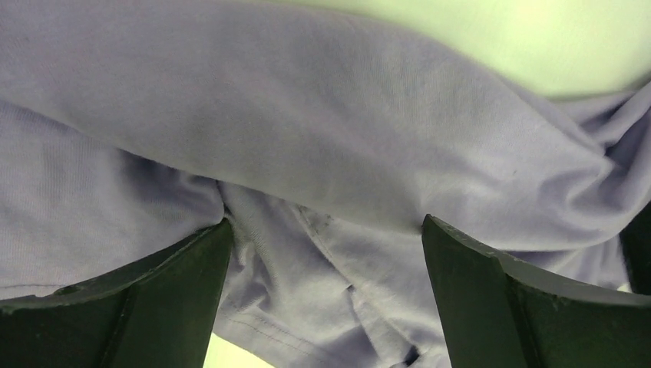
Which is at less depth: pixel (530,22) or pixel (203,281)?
pixel (203,281)
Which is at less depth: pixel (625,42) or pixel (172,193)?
pixel (172,193)
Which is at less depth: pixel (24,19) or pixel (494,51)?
pixel (24,19)
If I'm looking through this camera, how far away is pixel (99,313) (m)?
0.063 metres
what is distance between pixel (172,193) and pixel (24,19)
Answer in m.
0.070 metres
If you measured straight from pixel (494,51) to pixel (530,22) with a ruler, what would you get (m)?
0.024 metres
